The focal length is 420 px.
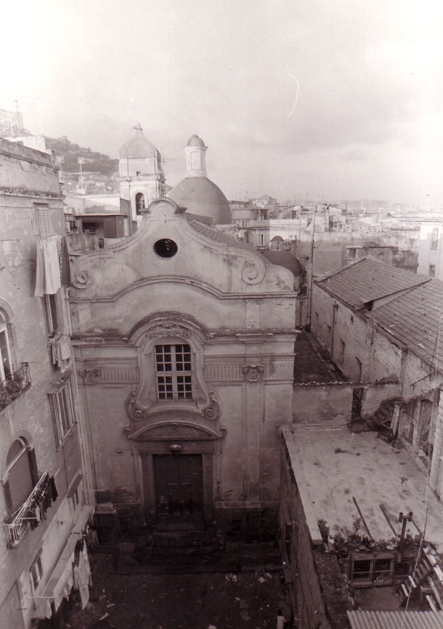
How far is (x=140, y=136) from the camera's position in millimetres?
54875

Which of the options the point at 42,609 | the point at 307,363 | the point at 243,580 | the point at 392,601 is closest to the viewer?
the point at 392,601

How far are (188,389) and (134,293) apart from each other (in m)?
4.48

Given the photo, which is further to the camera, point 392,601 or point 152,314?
point 152,314

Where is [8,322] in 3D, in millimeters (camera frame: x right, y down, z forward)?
(-6151, 240, 12148)

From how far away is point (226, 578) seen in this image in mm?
16312

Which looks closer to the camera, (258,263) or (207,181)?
(258,263)

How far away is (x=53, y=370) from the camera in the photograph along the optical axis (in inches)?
595

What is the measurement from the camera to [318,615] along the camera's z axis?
1057cm

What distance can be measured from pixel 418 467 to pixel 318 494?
12.9 feet

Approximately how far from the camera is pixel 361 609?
10000 millimetres

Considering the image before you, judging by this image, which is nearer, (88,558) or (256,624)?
(256,624)

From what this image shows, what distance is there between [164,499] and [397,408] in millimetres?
10506

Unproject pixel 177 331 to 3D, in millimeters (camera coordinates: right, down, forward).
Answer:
(-1695, 643, 16000)

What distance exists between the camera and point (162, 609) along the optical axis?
1505cm

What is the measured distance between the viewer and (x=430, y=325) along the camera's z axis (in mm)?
16578

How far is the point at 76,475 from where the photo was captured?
17125mm

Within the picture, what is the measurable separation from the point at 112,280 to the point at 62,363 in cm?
360

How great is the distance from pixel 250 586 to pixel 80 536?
6837mm

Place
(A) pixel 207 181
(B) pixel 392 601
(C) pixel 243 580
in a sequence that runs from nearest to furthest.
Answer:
1. (B) pixel 392 601
2. (C) pixel 243 580
3. (A) pixel 207 181

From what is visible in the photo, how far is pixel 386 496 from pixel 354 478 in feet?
3.96

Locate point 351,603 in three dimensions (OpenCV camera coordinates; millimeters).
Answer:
(2989, 6617, 9625)

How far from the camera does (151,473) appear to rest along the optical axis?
17.8 metres
